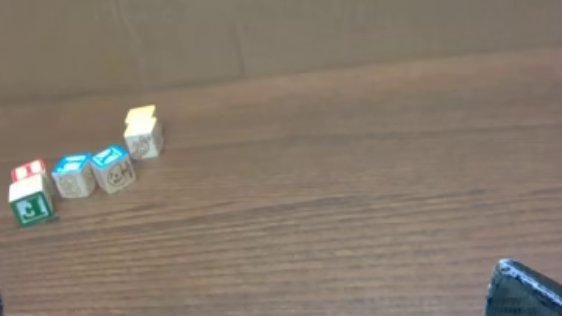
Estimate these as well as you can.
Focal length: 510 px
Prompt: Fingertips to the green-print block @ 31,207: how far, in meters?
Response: 0.406 m

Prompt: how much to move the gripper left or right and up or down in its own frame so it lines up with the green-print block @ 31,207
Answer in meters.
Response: left by 0.189 m and down by 0.202 m

